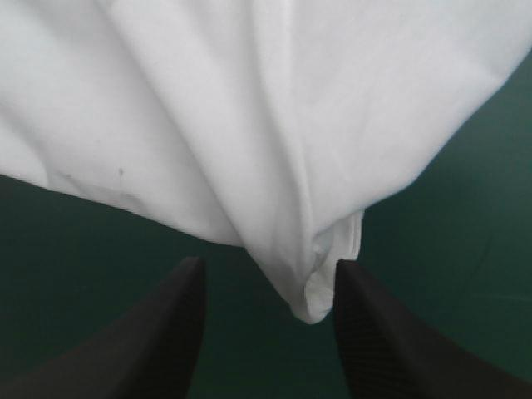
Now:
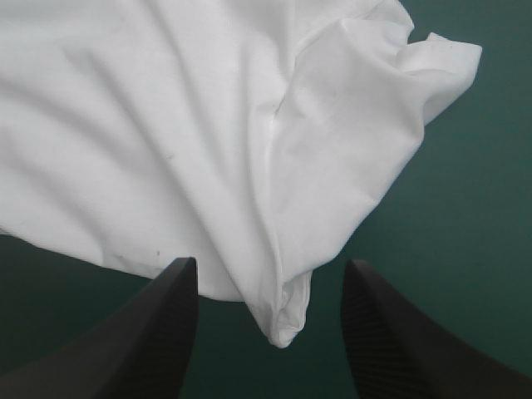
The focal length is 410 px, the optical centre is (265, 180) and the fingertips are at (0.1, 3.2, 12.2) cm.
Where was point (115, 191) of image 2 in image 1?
[48, 73]
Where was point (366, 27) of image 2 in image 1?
out of view
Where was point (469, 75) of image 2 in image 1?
out of view
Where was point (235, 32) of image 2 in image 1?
out of view
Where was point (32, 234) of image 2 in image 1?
out of view
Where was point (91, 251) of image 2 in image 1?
[28, 166]
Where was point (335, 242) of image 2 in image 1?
[411, 163]
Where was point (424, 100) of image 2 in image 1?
out of view
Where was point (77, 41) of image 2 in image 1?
out of view
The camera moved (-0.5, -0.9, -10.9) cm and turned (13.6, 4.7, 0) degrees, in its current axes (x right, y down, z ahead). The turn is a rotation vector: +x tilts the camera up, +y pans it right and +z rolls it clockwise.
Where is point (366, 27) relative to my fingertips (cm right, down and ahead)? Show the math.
Same point in image 1: out of view, so can't triangulate
Depth by eye ≈ 24.6 cm
Right of the camera = (x − centre x) × depth ÷ focal length = (366 − 265) × 24.6 ÷ 410 = 6.1 cm
Down from the camera = (y − centre y) × depth ÷ focal length = (27 − 180) × 24.6 ÷ 410 = -9.2 cm
Offset = (right, down, depth) − fingertips = (6.1, -9.2, 24.6) − (0.1, 3.2, 12.2) = (6.0, -12.4, 12.4) cm
Would the fingertips close on that exact spot? no
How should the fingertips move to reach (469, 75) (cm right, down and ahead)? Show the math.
Same point in image 1: out of view, so can't triangulate
Depth by eye ≈ 24.2 cm
Right of the camera ≈ 11.9 cm
Down from the camera ≈ -6.1 cm
Offset = (right, down, depth) − fingertips = (11.9, -6.1, 24.2) − (0.1, 3.2, 12.2) = (11.8, -9.3, 12.0) cm
Would the fingertips close on that exact spot? no
